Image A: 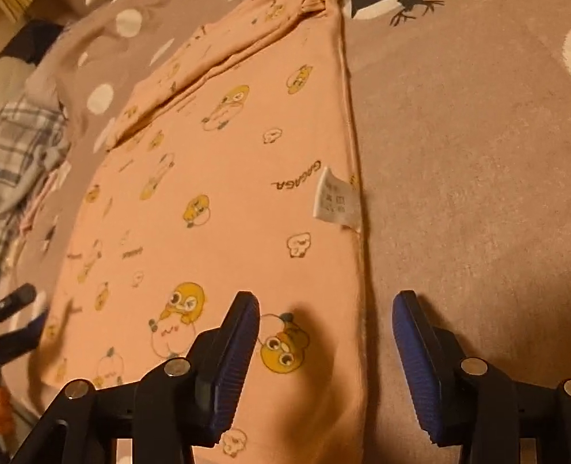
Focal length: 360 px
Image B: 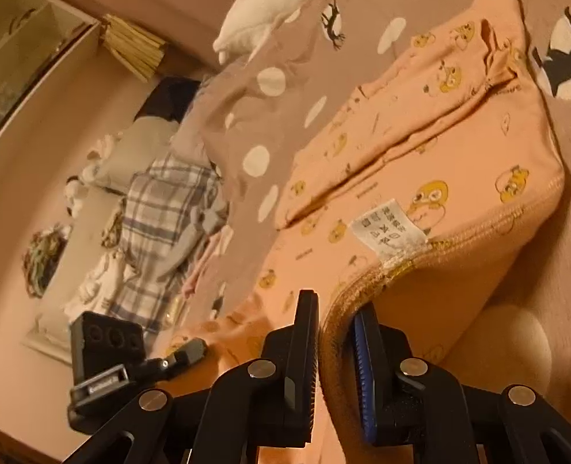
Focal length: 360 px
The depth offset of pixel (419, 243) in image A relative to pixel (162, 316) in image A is -76 mm.
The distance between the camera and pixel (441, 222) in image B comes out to 210 mm.
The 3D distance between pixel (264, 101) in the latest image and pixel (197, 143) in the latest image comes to 502 mm.
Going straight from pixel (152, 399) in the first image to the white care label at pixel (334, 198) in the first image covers 93 mm.
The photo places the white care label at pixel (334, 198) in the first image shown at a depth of 131 mm.
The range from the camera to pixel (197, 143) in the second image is 1174 mm.
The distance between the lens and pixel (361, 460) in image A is 98 mm.
